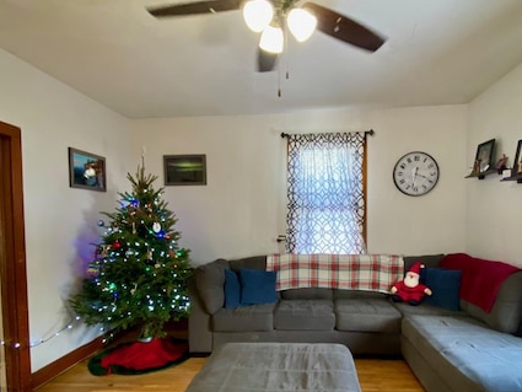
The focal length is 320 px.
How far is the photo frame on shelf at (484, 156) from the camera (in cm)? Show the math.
Edges: (489, 139), (479, 178)
Actual span: about 40.8 cm
Span in the image = sqrt((489 - 479)^2 + (178 - 139)^2) = 40 px
Distance = focal length * actual span / span in the image = 320 * 40.8 / 40 = 326.4 cm
